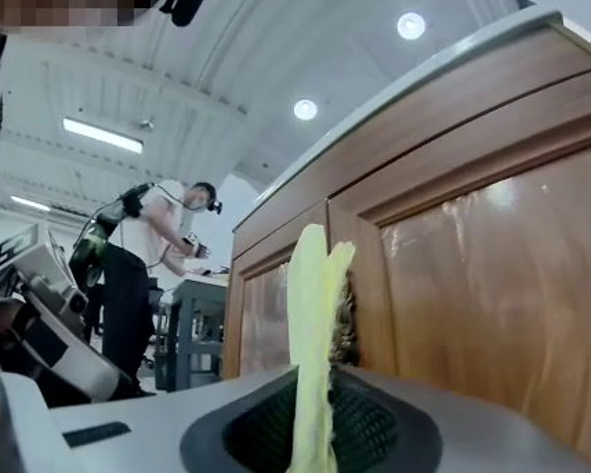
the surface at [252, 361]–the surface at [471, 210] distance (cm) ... 32.0
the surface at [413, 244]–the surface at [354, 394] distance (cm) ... 10.7
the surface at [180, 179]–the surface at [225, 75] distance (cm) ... 208.9
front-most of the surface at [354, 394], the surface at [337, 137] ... surface at [354, 394]
